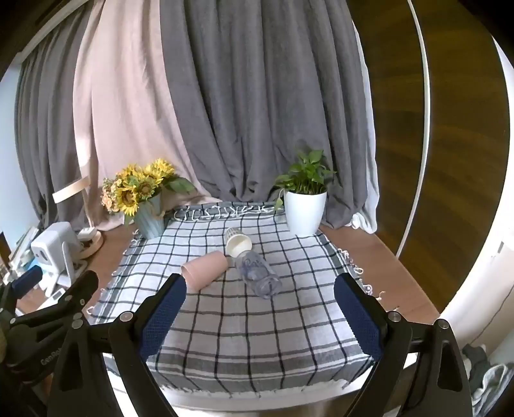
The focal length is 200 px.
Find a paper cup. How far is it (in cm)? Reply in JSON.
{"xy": [238, 242], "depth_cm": 54.1}
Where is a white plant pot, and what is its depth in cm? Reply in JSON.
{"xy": [304, 210], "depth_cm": 58.4}
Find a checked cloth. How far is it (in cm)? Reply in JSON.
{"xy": [231, 341], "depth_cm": 32.7}
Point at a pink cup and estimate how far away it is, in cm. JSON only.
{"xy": [200, 271], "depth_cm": 42.9}
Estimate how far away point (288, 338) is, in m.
0.33
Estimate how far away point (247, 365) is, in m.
0.28
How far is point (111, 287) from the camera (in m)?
0.42
